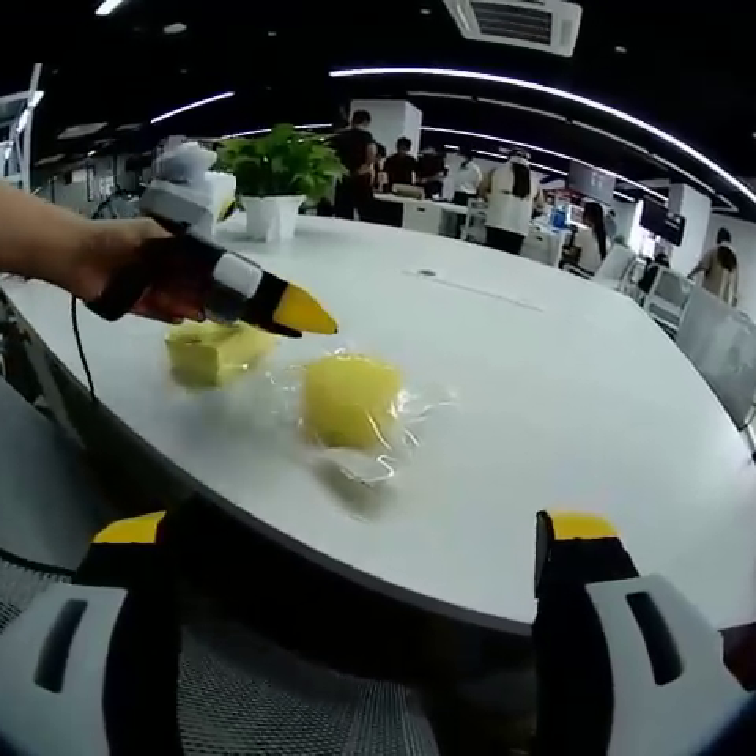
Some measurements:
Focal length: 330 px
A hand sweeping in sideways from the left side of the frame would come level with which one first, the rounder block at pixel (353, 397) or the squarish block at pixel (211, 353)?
the squarish block
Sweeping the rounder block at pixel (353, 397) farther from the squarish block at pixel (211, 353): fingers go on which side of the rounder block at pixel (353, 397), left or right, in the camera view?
left
